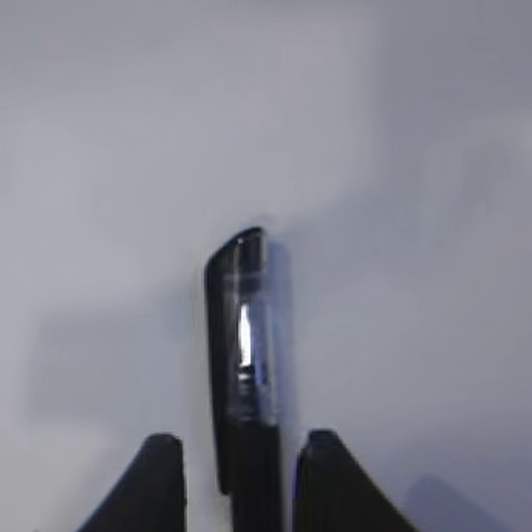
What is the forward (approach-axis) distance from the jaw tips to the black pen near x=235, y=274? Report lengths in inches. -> 1.5 inches
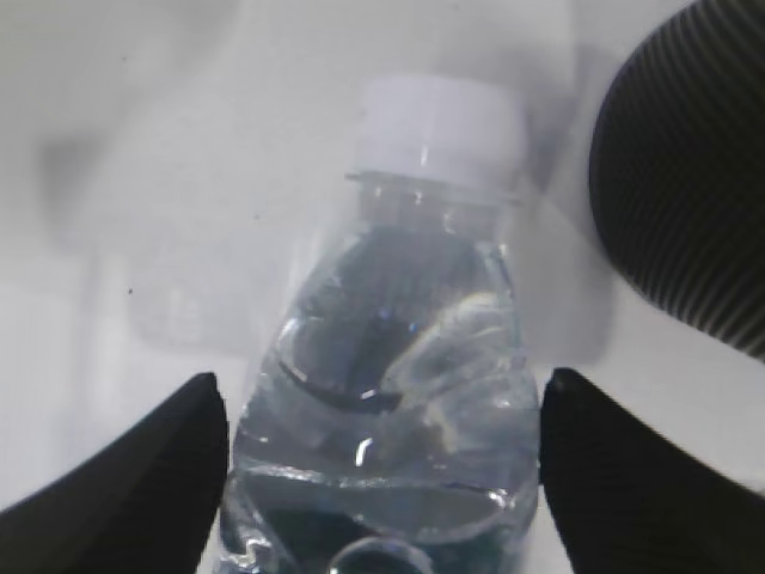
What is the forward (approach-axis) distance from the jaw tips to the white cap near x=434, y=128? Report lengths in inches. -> 1.6 inches
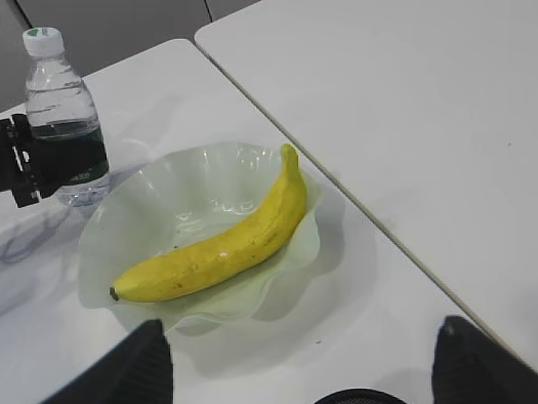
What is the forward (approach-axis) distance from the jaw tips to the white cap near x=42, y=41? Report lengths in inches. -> 14.9 inches
